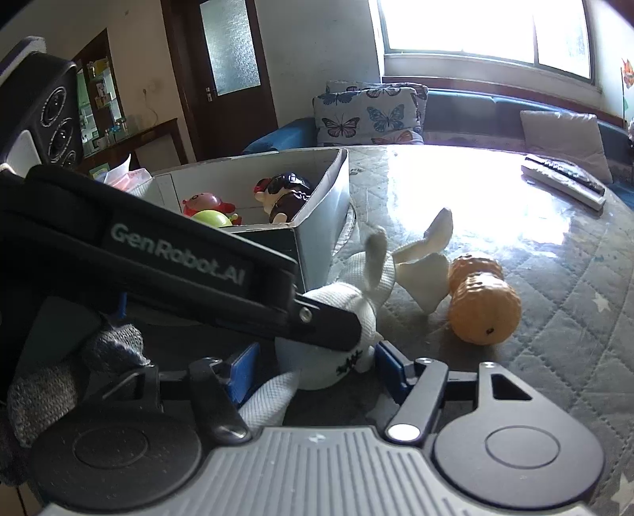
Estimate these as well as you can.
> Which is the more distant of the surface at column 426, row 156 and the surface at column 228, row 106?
the surface at column 228, row 106
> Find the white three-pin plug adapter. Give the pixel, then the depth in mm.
not found
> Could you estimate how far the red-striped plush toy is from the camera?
not visible
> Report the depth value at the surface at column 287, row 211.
242 mm
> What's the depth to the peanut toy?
142 mm
